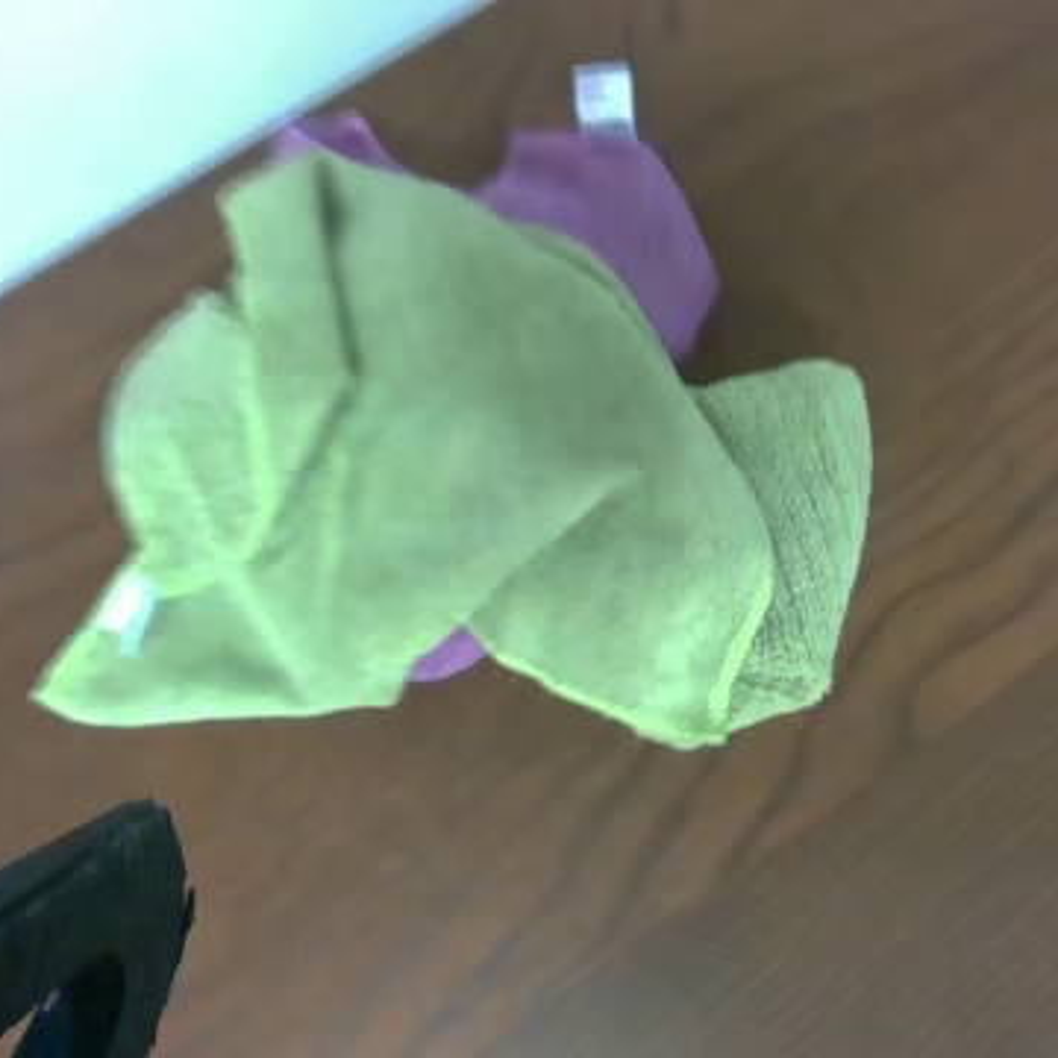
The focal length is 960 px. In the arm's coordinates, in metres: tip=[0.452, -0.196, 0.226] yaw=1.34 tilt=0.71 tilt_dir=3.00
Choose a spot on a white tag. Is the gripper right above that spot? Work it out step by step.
White tag: pixel (601, 98)
Going straight down, the gripper lands at: (687, 824)
Gap right in the image ≈ -0.028 m
Gap up in the image ≈ 0.262 m
Image right, in the arm's axes = (cos(yaw), sin(yaw)) = (cos(1.34), sin(1.34)) = (0.229, 0.973)
Image up, in the arm's axes = (-sin(yaw), cos(yaw)) = (-0.973, 0.229)
Move = gap right × image right + gap up × image up = -0.028 × (0.229, 0.973) + 0.262 × (-0.973, 0.229) = (-0.261, 0.033) m
New position = tip + move = (0.452, -0.196) + (-0.261, 0.033) = (0.191, -0.163) m
Distance to move = √((-0.261)² + 0.033²) = 0.263 m
Lined up (within 0.02 m)? 0.263 ≥ 0.02, so no
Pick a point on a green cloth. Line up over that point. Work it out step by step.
Green cloth: pixel (436, 474)
Going straight down, the gripper lands at: (687, 824)
Gap right in the image ≈ -0.066 m
Gap up in the image ≈ 0.094 m
Image right, in the arm's axes = (cos(yaw), sin(yaw)) = (cos(1.34), sin(1.34)) = (0.229, 0.973)
Image up, in the arm's axes = (-sin(yaw), cos(yaw)) = (-0.973, 0.229)
Move = gap right × image right + gap up × image up = -0.066 × (0.229, 0.973) + 0.094 × (-0.973, 0.229) = (-0.107, -0.043) m
New position = tip + move = (0.452, -0.196) + (-0.107, -0.043) = (0.345, -0.239) m
Distance to move = √((-0.107)² + (-0.043)²) = 0.115 m
Lined up to begin with (within 0.02 m)? 0.115 ≥ 0.02, so no
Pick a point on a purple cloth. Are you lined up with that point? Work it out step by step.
Purple cloth: pixel (612, 218)
Going straight down, the gripper lands at: (687, 824)
Gap right in the image ≈ -0.023 m
Gap up in the image ≈ 0.211 m
Image right, in the arm's axes = (cos(yaw), sin(yaw)) = (cos(1.34), sin(1.34)) = (0.229, 0.973)
Image up, in the arm's axes = (-sin(yaw), cos(yaw)) = (-0.973, 0.229)
Move = gap right × image right + gap up × image up = -0.023 × (0.229, 0.973) + 0.211 × (-0.973, 0.229) = (-0.211, 0.026) m
New position = tip + move = (0.452, -0.196) + (-0.211, 0.026) = (0.241, -0.170) m
Distance to move = √((-0.211)² + 0.026²) = 0.213 m
Lined up (within 0.02 m)? 0.213 ≥ 0.02, so no
